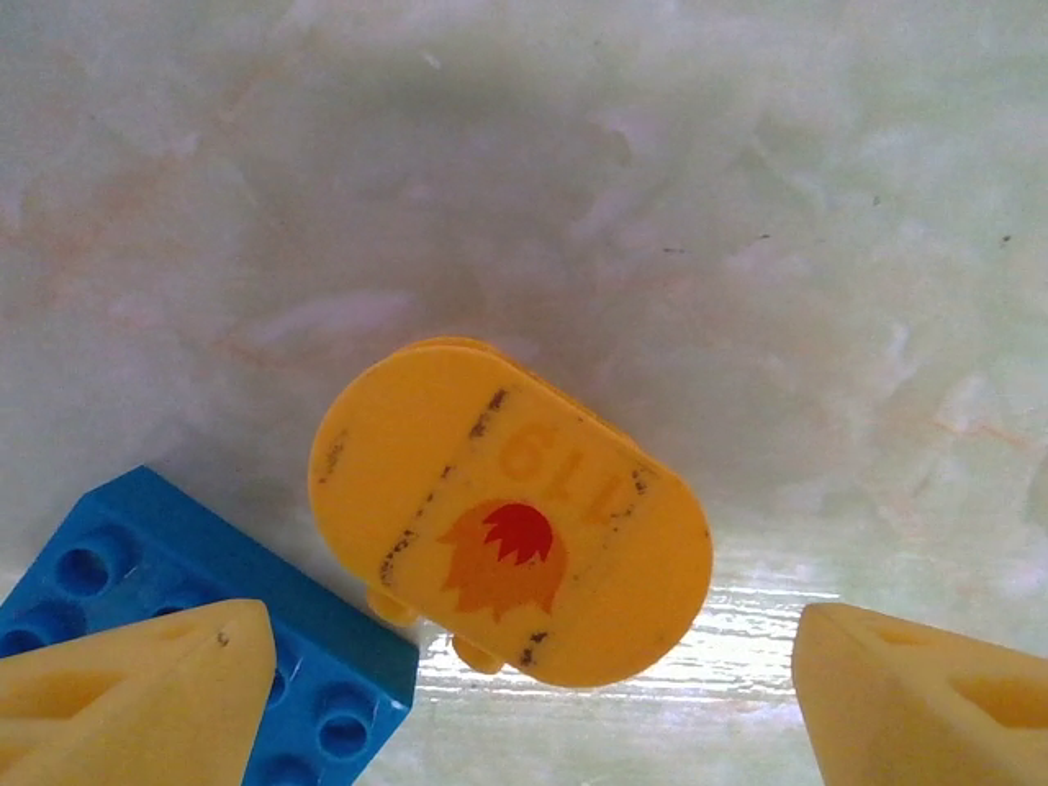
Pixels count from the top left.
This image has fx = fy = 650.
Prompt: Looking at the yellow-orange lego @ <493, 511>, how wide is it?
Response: 4 cm

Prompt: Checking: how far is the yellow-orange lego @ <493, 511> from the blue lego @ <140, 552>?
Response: 6 cm

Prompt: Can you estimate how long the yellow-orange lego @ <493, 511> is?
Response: 6 cm

